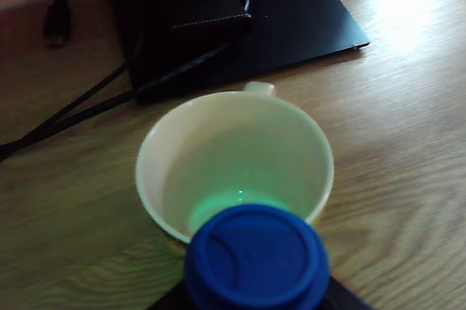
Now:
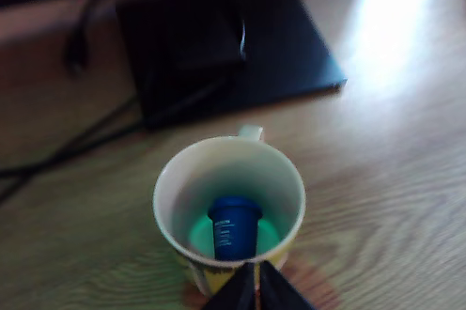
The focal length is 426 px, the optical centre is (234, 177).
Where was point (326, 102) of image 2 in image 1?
[346, 68]
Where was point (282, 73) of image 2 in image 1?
[293, 37]
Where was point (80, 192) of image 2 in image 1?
[58, 175]
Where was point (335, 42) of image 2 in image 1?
[353, 4]
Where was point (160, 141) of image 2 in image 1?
[153, 116]
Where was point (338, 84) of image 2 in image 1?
[359, 47]
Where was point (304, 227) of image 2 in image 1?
[328, 209]
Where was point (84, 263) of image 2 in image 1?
[60, 258]
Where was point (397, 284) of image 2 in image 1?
[447, 275]
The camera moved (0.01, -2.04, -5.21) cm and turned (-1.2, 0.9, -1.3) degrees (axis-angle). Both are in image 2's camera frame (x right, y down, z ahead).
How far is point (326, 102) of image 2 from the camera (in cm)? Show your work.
Same point in image 1: (346, 68)
Lens distortion: small
Corrected for the turn = (346, 68) rotated by (1.2, -0.9, 1.3) degrees = (342, 61)
Disparity in y = 61 - 102 = -41 px
Pixels from centre = 61 - 177 = -116 px
Depth = (focal length * move down - pixels from centre * move ahead) / disparity = (426 * (-2.04) - (-116) * (-5.21)) / (-41) = (-869.04 - 604.36) / (-41) = -1473.4 / (-41) = 35.9 cm
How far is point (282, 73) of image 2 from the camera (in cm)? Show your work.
Same point in image 1: (293, 37)
Lens distortion: small
Corrected for the turn = (293, 37) rotated by (1.2, -0.9, 1.3) degrees = (290, 29)
Disparity in y = 29 - 73 = -44 px
Pixels from centre = 29 - 177 = -148 px
Depth = (focal length * move down - pixels from centre * move ahead) / disparity = (426 * (-2.04) - (-148) * (-5.21)) / (-44) = (-869.04 - 771.08) / (-44) = -1640.12 / (-44) = 37.3 cm
